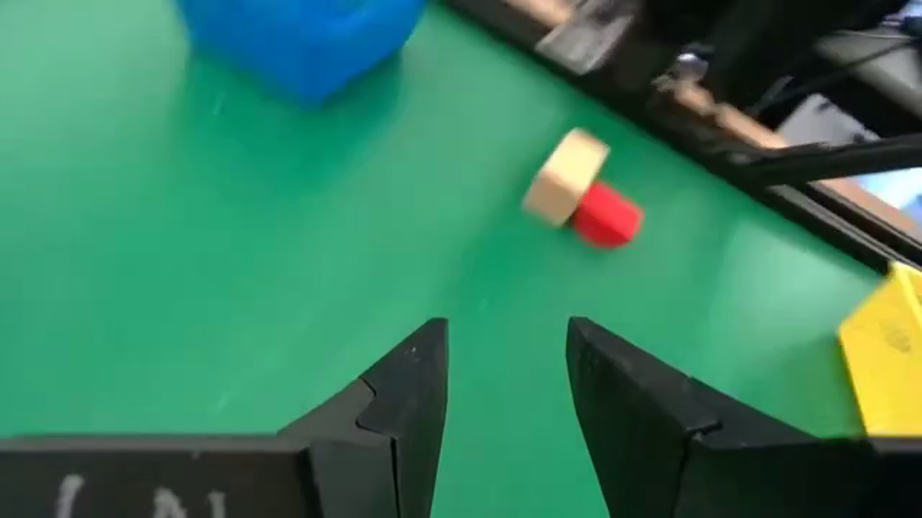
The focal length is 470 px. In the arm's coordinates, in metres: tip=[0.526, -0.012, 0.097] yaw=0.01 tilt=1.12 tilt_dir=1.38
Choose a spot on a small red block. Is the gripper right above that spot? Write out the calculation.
Small red block: at (607, 216)
Going straight down, the gripper lands at: (401, 468)
Error right in the picture ~ 0.103 m
Error up in the picture ~ 0.146 m
Picture right, in the arm's axes = (cos(yaw), sin(yaw)) = (cos(0.01), sin(0.01)) = (1.000, 0.010)
Picture up, in the arm's axes = (-sin(yaw), cos(yaw)) = (-0.010, 1.000)
Move = error right * picture right + error up * picture up = 0.103 * (1.000, 0.010) + 0.146 * (-0.010, 1.000) = (0.102, 0.147) m
Target = tip + move = (0.526, -0.012) + (0.102, 0.147) = (0.628, 0.135) m
Length of the move = sqrt(0.102**2 + 0.147**2) = 0.179 m
Lined up (within 0.02 m)? 0.179 >= 0.02, so no
